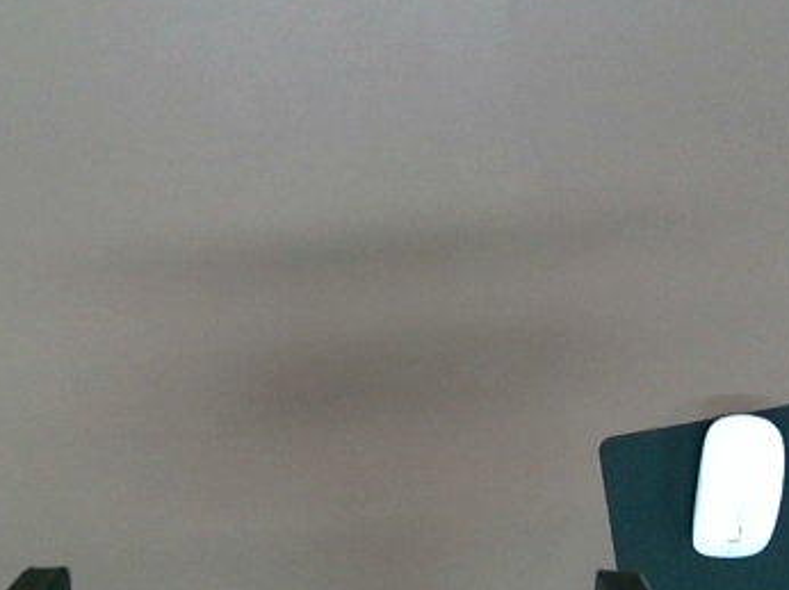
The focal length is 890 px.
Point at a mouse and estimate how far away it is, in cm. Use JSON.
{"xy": [739, 474], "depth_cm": 61.8}
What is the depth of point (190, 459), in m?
0.636
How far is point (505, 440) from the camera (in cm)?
63.0
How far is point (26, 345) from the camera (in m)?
0.616
